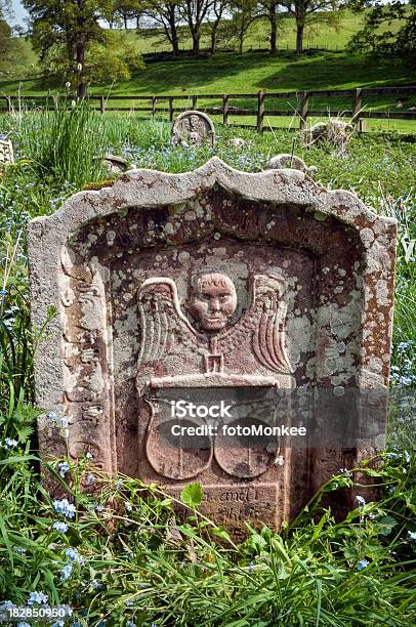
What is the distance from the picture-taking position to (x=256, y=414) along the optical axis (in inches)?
92.8

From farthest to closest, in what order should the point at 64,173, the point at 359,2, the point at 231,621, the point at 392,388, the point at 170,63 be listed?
1. the point at 170,63
2. the point at 359,2
3. the point at 64,173
4. the point at 392,388
5. the point at 231,621

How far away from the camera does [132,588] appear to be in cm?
187

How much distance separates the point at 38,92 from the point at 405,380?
33.5 metres

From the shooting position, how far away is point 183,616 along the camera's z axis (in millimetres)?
1734

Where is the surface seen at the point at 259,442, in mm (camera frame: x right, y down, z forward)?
(194, 482, 2369)

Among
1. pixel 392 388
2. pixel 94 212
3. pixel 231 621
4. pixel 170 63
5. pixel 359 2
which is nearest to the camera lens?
pixel 231 621

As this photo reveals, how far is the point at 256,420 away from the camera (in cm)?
236

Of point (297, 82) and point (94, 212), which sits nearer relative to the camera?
point (94, 212)

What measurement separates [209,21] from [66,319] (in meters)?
47.5

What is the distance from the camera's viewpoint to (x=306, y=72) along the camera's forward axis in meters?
34.9

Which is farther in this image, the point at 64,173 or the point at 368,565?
the point at 64,173

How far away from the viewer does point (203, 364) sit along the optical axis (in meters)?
2.30

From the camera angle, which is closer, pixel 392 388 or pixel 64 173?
pixel 392 388

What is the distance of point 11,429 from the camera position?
226 centimetres

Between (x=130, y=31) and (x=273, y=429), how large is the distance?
2459 inches

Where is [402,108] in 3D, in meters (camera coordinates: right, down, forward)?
(6.80, -7.20, 22.12)

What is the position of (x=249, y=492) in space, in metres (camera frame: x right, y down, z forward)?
(0.16, 0.68, 2.41)

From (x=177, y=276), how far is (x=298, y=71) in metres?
36.3

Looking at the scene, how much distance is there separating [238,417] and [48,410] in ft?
2.26

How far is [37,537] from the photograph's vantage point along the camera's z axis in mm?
2131

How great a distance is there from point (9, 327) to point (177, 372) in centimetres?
96

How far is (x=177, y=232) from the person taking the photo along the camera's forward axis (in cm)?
218
